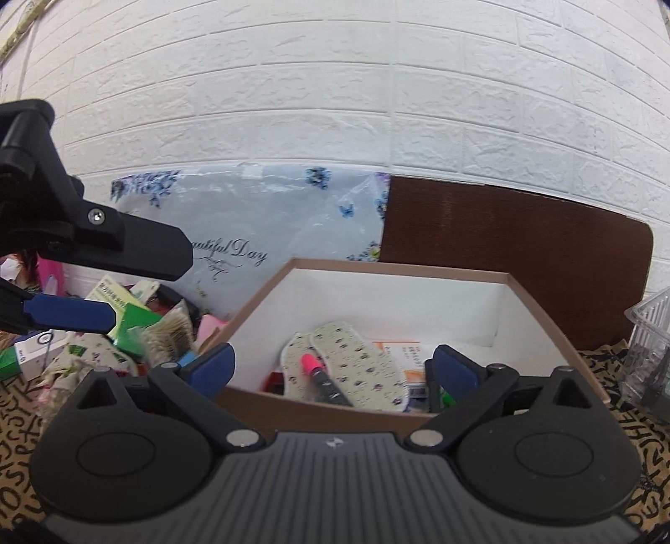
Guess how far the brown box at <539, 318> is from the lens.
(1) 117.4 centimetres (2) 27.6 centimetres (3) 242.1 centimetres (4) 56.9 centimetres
2
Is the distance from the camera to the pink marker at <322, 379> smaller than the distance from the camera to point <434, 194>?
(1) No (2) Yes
2
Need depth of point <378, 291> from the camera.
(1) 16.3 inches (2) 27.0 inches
1
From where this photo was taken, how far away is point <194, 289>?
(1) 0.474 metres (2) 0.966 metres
1
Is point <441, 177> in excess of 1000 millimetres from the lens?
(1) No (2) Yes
1
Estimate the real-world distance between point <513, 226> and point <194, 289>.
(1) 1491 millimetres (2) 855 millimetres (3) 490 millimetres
3
